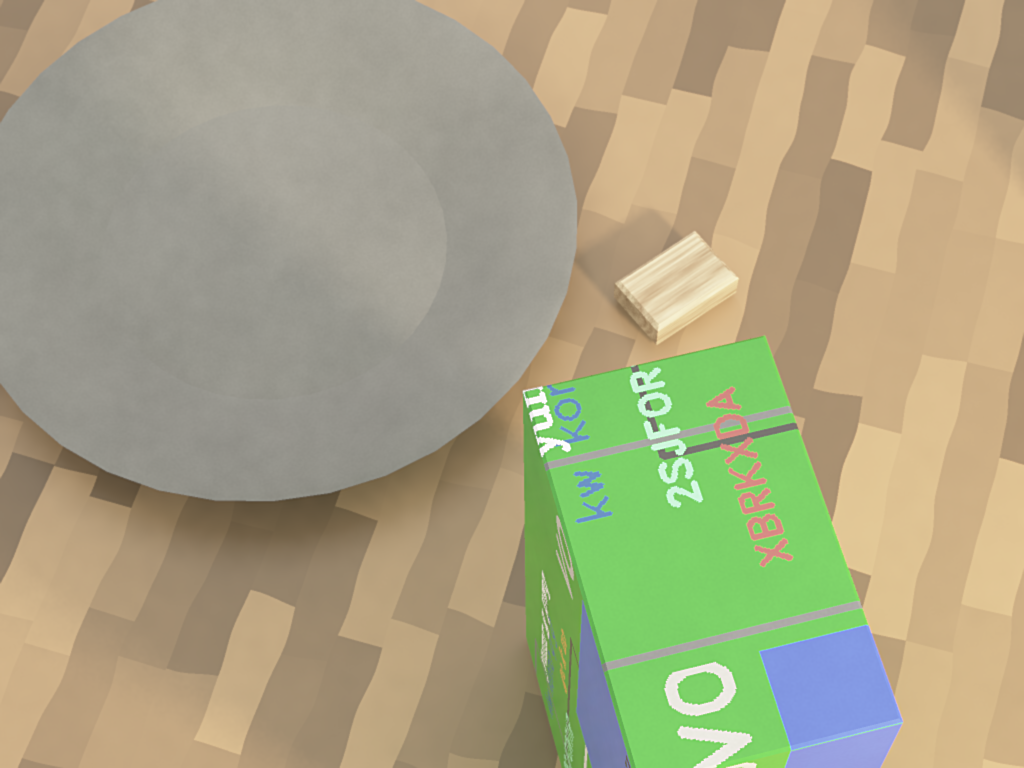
1. Depth estimate for the block near 675,287, please.
a. 66.7 cm
b. 34.0 cm
c. 47.6 cm
d. 93.4 cm
a
2. Please tell me the depth of the plate near 276,242 as seen from the camera.
a. 68.6 cm
b. 164.6 cm
c. 44.3 cm
d. 106.3 cm
a
3. i need the depth for the surface at 405,256
a. 32.8 cm
b. 68.3 cm
b
4. Let me know the depth of the surface at 824,481.
a. 123.8 cm
b. 236.9 cm
c. 64.7 cm
c
5. Need depth of the surface at 120,291 from the camera.
a. 67.7 cm
b. 42.3 cm
c. 26.5 cm
a
6. In this picture, how far from the camera is the surface at 139,185?
a. 69.7 cm
b. 117.8 cm
a
7. Tell me the distance between the camera and the surface at 352,362.
a. 34.0 cm
b. 253.0 cm
c. 66.4 cm
d. 129.6 cm
c
